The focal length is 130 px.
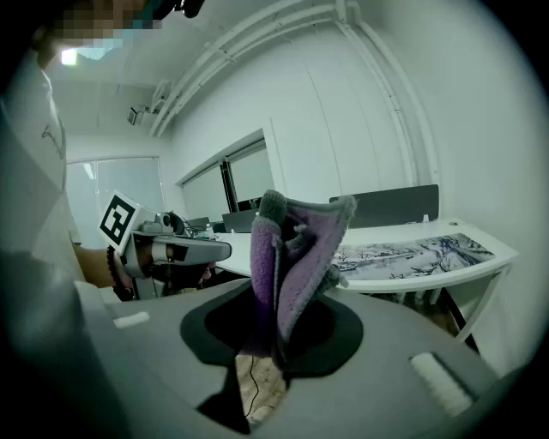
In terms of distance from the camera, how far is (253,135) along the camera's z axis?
1215 millimetres

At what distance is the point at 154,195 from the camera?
1873 mm

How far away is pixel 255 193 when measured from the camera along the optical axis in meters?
1.544

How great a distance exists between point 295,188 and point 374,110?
91.6 cm

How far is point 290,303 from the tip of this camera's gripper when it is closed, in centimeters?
4.5

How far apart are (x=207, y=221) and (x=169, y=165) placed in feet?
5.229

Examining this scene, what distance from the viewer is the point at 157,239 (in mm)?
146

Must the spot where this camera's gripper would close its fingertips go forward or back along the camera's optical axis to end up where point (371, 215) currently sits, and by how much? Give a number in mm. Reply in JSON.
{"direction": "forward", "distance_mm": 672}

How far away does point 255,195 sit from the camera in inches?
61.03

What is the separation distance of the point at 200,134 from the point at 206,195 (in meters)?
0.950

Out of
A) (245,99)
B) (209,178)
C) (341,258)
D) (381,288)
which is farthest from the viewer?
(209,178)

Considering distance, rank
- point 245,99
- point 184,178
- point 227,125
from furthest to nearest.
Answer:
point 184,178 → point 227,125 → point 245,99

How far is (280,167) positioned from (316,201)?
1.424 ft

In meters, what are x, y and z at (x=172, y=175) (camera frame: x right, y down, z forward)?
(-2.009, -0.778, 2.141)

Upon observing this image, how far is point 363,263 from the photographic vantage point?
47.3cm

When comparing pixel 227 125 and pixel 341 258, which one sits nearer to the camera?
pixel 341 258

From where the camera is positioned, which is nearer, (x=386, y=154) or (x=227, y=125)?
(x=386, y=154)

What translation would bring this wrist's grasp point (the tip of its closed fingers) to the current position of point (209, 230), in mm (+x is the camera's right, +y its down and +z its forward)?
(-614, 99, 1067)

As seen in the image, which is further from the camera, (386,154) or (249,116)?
(249,116)

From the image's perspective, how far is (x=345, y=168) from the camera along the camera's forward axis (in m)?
0.898

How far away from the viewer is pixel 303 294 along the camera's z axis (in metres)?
0.061

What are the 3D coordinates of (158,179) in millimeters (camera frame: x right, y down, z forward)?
(-2175, -655, 1919)

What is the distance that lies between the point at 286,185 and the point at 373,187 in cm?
72.2

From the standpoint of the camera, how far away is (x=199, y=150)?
163.4 centimetres

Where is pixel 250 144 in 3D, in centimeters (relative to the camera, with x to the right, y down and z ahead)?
(-28.2, -82.1, 140.3)

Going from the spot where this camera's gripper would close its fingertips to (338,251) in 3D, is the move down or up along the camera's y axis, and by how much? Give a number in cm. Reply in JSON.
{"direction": "down", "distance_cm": 14.2}

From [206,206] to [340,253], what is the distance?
2.029 metres
